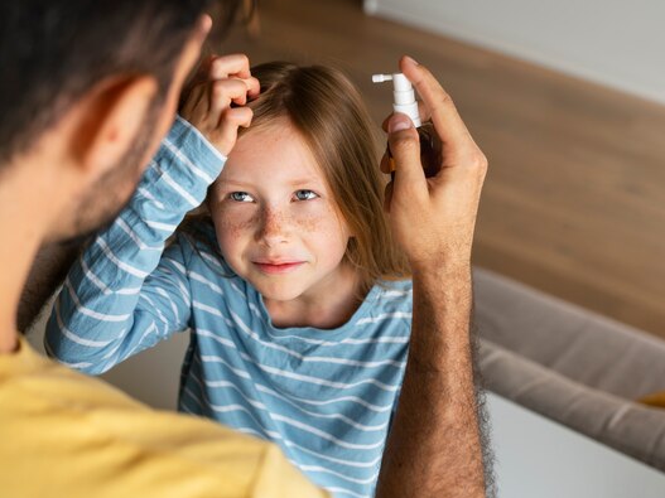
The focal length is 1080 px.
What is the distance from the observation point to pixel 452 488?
42.5 inches

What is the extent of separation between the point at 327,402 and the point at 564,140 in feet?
8.35

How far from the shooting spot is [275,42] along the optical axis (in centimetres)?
418

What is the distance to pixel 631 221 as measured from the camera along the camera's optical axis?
326cm

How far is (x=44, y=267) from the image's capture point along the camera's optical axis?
1403mm

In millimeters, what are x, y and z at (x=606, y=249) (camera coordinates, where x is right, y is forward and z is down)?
(807, 3155, 0)

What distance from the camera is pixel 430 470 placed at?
1075 mm

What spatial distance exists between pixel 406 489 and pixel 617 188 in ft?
8.29

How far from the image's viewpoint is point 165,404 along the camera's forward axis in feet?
5.10

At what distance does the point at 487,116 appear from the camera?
3757 mm

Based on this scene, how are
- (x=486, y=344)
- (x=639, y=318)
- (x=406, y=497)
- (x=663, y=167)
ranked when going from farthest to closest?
1. (x=663, y=167)
2. (x=639, y=318)
3. (x=486, y=344)
4. (x=406, y=497)

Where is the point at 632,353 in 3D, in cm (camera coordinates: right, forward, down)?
(58, 207, 20)

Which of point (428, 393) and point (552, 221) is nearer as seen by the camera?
point (428, 393)

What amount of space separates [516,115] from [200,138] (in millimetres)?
2811

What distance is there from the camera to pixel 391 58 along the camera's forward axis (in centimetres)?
409

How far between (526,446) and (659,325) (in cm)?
155

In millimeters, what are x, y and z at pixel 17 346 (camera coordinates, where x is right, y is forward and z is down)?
(-214, 735, 66)

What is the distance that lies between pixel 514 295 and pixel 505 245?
3.18 feet

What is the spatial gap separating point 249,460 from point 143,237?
1.46 ft

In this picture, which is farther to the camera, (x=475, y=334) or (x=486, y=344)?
(x=486, y=344)

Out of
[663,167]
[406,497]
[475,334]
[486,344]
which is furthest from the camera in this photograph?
[663,167]

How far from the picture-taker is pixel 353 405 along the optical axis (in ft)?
4.22

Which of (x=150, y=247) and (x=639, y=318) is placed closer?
(x=150, y=247)
